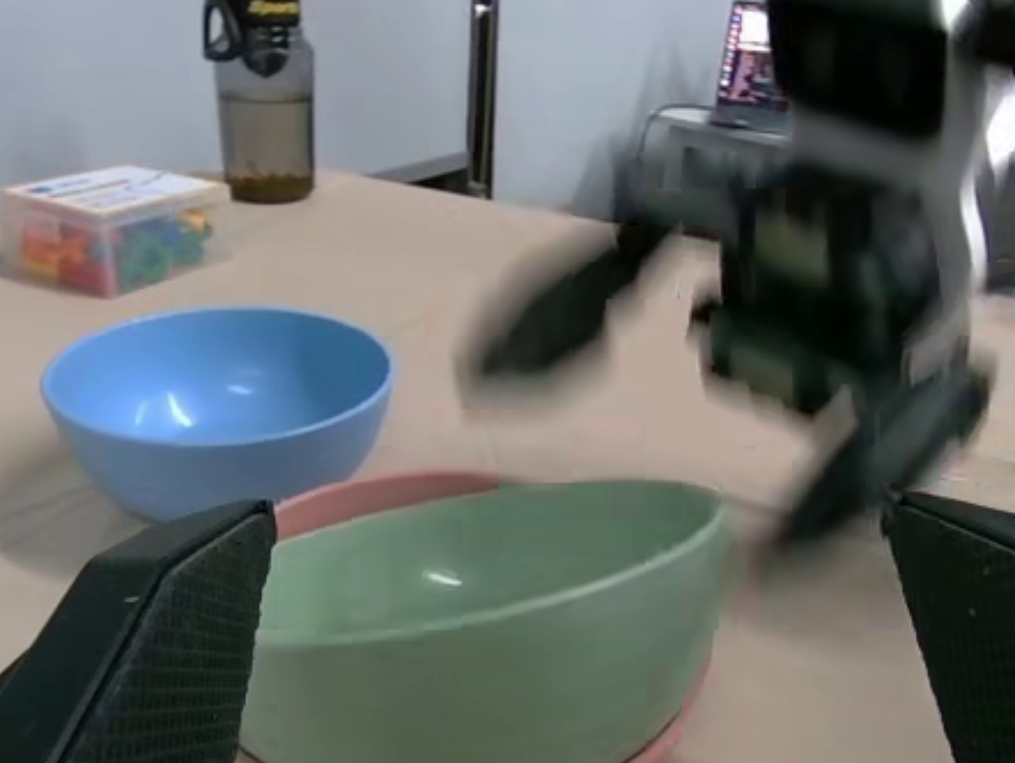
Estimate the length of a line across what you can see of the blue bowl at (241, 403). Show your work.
True size ≈ 12.8 cm
Endpoints: (63, 434), (391, 378)
Size in pixels = √((391 - 63)² + (434 - 378)²) = 333 px
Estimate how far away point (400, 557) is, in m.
0.282
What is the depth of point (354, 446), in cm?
35.2
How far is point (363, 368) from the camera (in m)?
0.398
